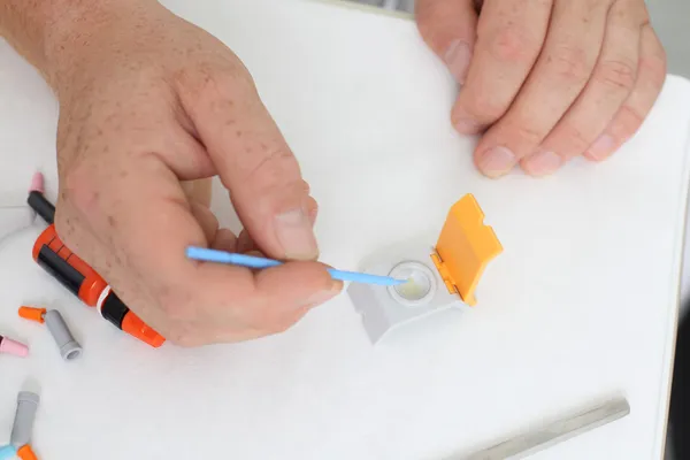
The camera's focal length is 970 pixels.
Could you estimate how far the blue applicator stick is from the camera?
Approximately 403 millimeters
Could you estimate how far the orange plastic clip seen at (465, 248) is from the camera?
Approximately 440 millimeters
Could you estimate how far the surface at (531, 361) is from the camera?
Approximately 451 millimeters
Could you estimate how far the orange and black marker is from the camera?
Approximately 447 millimeters
